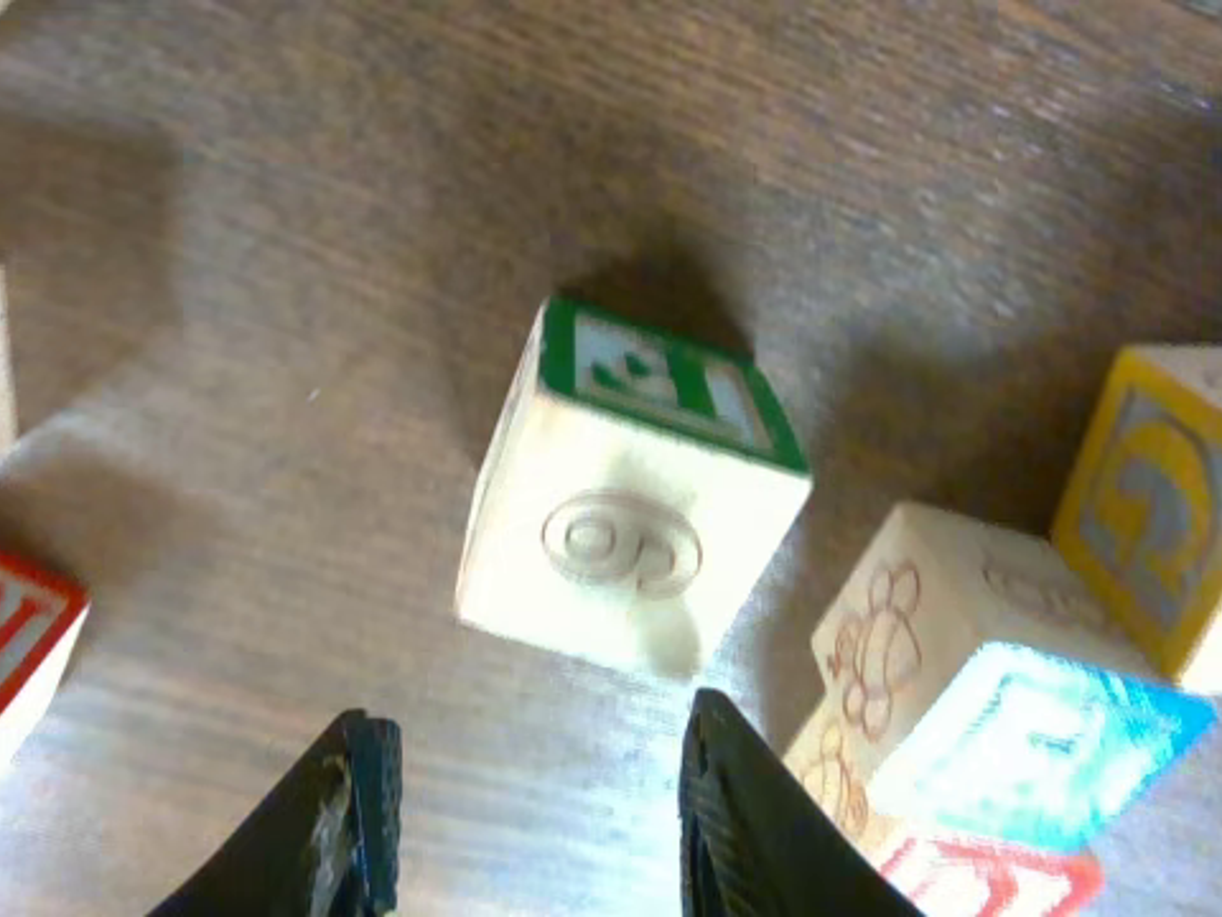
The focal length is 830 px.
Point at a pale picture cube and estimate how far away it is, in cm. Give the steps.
Position in the image: (1190, 510)
Opposite edges: (1188, 347), (1188, 686)
Span in the image = 686 − 347 = 339 px
True span ≈ 4.1 cm
Distance from the camera = focal length × true span / span in the image = 830 × 4.1 / 339 = 10.0 cm
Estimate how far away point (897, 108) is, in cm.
9.4
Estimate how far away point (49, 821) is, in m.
0.174
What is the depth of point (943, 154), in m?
0.096
